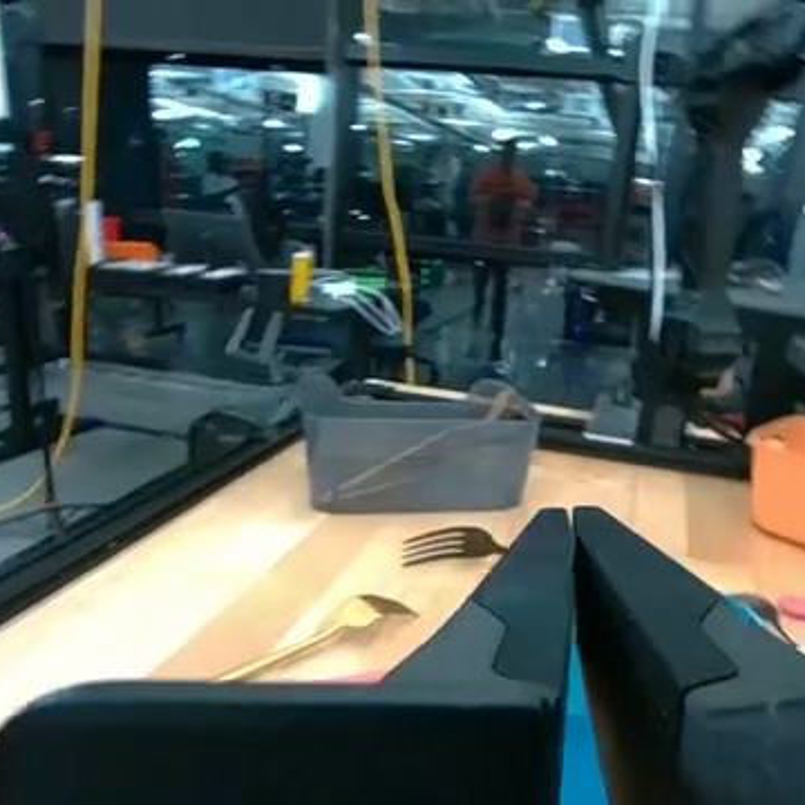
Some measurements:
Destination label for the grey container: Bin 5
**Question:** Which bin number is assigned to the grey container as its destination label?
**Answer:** Bin 5

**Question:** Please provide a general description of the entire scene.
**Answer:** A wooden work surface holds scattered utensils, a grey container and an orange container, with the dark jaws of a gripper in the foreground. Behind the surface, dark-framed transparent panels look onto a busy indoor workspace with equipment and cables. A person in an orange top is standing in the blurred background.

**Question:** right of the claw: the point at pixel x=334, y=624?
**Answer:** nope

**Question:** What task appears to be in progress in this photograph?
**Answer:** The gripper appears to be sorting or picking up utensils on the table.

